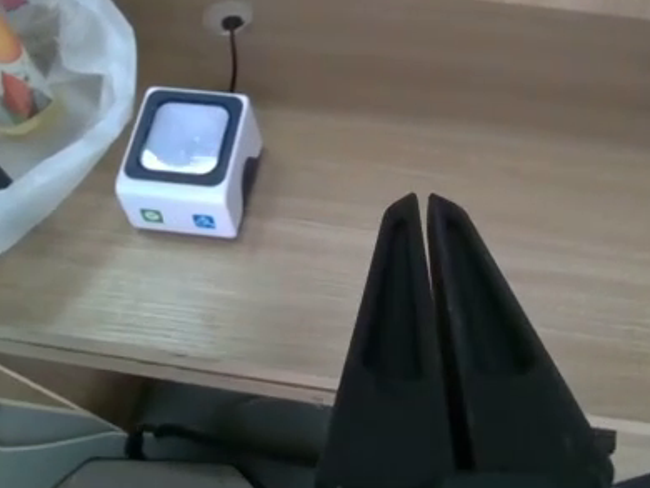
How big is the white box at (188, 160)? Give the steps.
Real size ≈ 12.0 cm
Opposite edges: (181, 231), (197, 90)
Apparent size = √((197 − 181)² + (231 − 90)²) = 142 px
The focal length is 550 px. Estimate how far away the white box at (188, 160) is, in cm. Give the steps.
Depth = focal length × real size / apparent size = 550 × 12.0 / 142 = 46.5 cm
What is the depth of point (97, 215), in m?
0.462
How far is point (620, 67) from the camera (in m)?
0.590
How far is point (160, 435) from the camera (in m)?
0.999
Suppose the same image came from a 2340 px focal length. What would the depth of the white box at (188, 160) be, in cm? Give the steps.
Depth = focal length × real size / apparent size = 2340 × 12.0 / 142 = 197.7 cm
